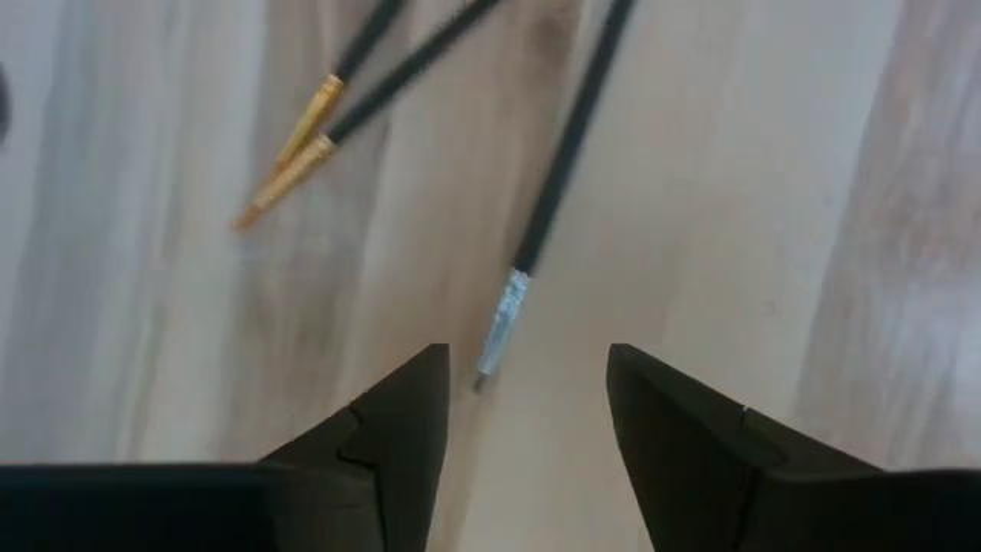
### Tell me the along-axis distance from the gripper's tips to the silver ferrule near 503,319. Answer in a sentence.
Ignoring sideways offset, the silver ferrule near 503,319 is ahead of the fingertips along the approach axis by 3 cm.

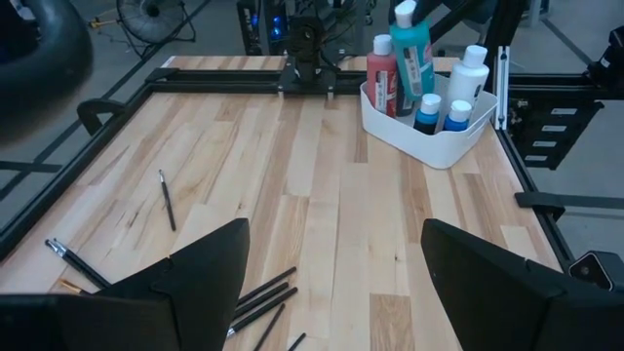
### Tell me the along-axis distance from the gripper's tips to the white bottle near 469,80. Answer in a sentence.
Ignoring sideways offset, the white bottle near 469,80 is ahead of the fingertips along the approach axis by 37 cm.

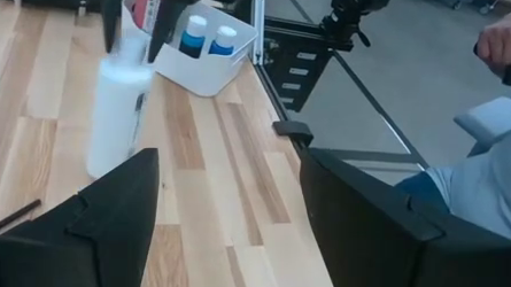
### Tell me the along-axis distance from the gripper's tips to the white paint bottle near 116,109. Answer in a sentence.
Ignoring sideways offset, the white paint bottle near 116,109 is ahead of the fingertips along the approach axis by 22 cm.

